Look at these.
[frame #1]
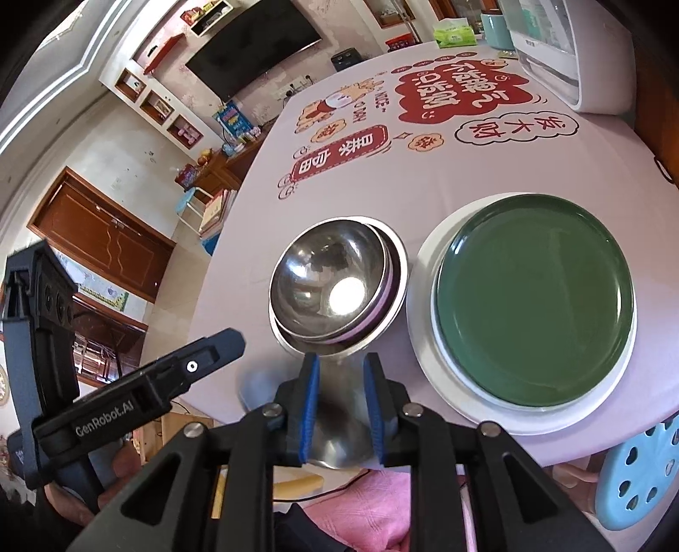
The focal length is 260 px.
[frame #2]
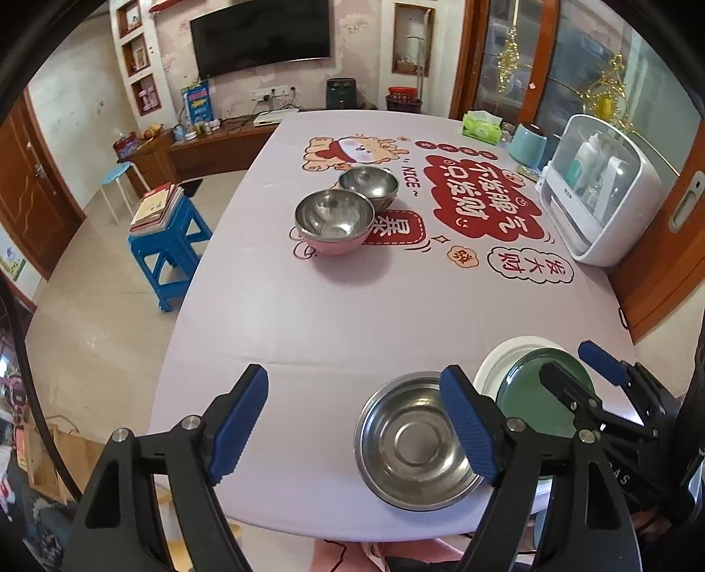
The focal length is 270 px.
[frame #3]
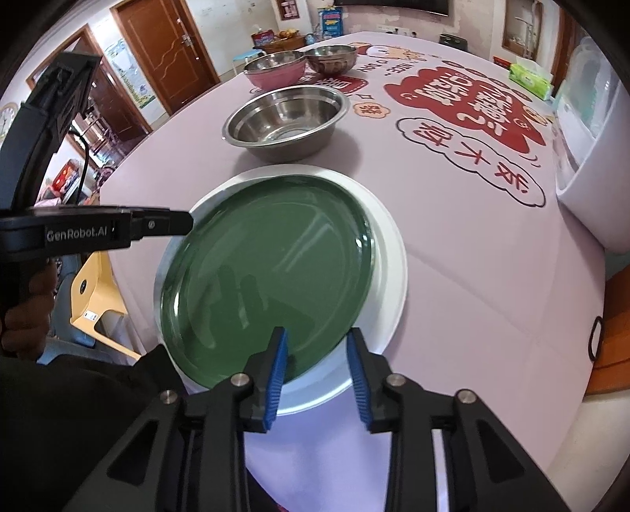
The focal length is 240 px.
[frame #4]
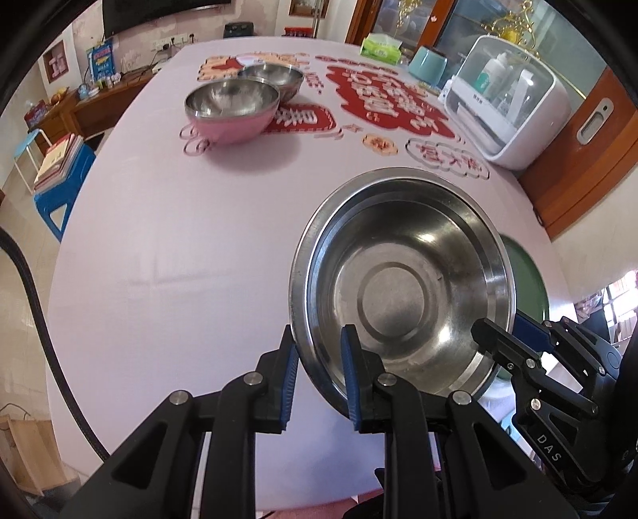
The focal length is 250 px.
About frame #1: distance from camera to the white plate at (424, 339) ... 0.206 meters
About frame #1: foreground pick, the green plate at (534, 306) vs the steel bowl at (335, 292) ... The green plate
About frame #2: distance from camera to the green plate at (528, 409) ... 0.267 meters
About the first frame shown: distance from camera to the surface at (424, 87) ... 0.416 meters
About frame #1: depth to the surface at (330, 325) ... 0.213 meters
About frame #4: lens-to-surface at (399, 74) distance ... 0.555 meters
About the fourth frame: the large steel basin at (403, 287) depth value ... 0.169 meters
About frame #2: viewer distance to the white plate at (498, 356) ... 0.318 meters
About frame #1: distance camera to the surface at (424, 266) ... 0.233 meters
